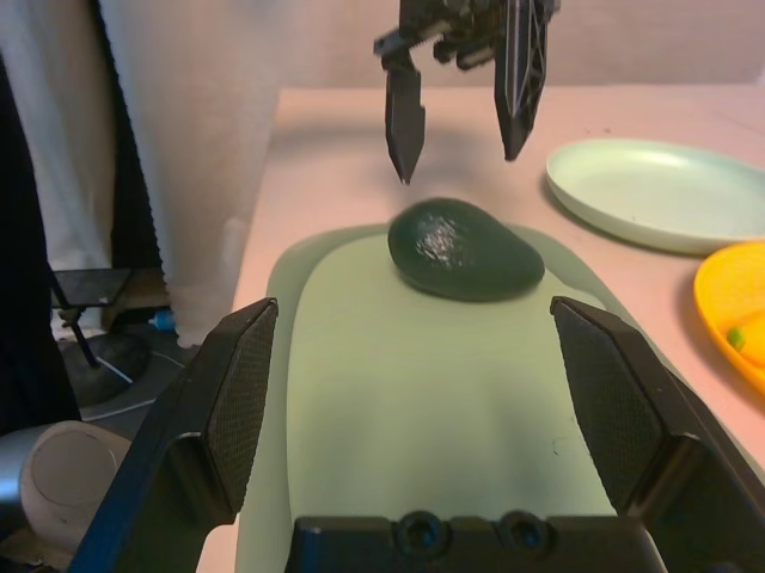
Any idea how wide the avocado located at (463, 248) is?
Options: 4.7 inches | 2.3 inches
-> 2.3 inches
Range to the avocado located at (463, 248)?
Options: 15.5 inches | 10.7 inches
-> 10.7 inches
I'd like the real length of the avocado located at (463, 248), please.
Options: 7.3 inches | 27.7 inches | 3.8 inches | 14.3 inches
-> 3.8 inches
